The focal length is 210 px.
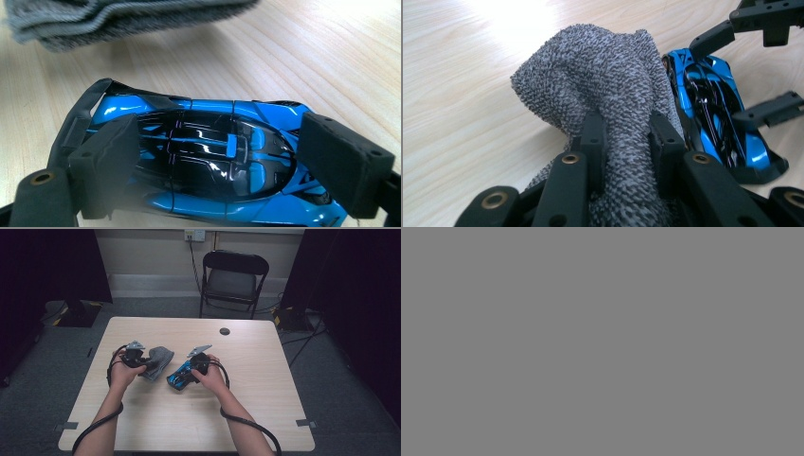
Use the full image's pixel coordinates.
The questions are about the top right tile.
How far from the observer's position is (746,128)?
148 mm

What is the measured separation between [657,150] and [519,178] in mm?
118

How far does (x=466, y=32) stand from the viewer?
21.8 centimetres

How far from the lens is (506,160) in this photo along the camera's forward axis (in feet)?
0.510

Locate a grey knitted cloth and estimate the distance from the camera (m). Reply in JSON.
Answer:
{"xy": [602, 81], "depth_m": 0.085}

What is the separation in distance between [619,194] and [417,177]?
0.506 ft

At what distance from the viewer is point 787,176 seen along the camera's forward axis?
181 mm

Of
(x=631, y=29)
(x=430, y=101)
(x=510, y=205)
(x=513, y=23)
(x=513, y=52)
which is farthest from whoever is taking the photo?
(x=631, y=29)

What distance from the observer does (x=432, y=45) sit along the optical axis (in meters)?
0.202

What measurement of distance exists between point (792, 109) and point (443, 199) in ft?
0.792

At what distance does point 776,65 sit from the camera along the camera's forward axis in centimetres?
26.1

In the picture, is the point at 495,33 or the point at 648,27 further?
the point at 648,27

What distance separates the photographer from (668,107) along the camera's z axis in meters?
0.095

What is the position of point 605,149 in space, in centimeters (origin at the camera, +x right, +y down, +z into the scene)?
(0.1, 1.3, 7.5)

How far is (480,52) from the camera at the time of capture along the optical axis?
0.676 feet

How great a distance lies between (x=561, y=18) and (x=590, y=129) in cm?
21.9

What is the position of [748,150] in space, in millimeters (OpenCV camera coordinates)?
(112, 29, 157)

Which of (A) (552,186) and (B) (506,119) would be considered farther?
(B) (506,119)
